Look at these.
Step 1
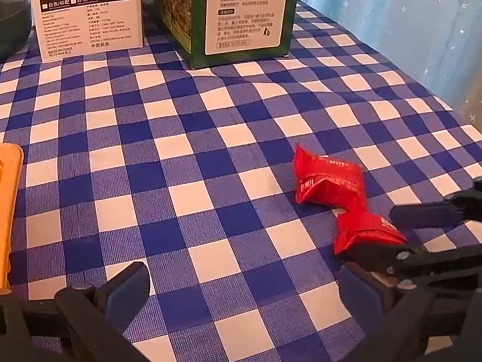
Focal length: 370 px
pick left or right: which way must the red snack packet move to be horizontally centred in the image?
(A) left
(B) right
(A) left
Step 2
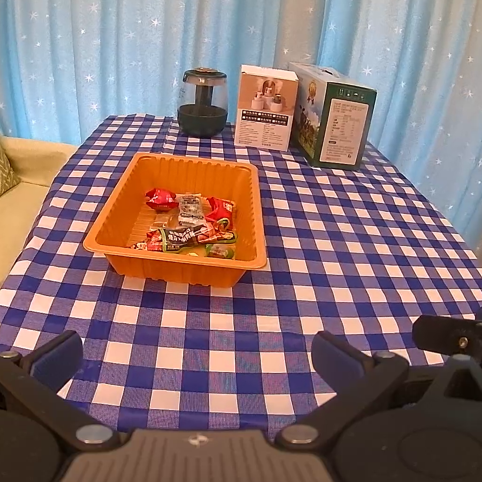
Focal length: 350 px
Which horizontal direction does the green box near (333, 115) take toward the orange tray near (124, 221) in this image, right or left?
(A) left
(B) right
(A) left
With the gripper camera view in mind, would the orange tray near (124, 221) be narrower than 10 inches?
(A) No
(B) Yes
(B) Yes
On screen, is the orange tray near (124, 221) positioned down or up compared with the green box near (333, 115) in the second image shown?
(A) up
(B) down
(B) down
